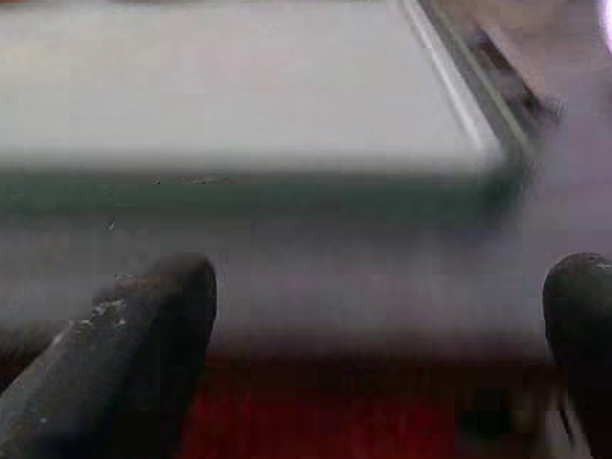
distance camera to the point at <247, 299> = 18 centimeters
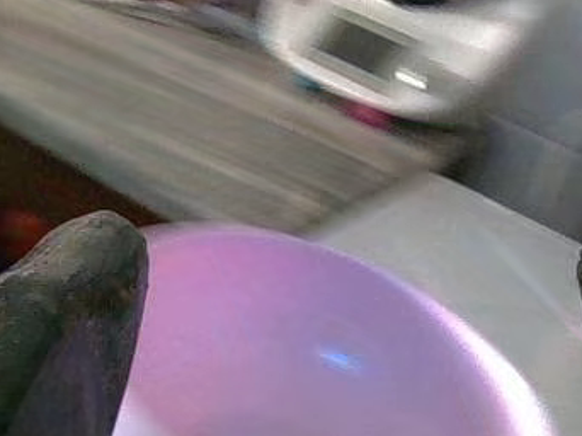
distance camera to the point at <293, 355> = 27 centimeters
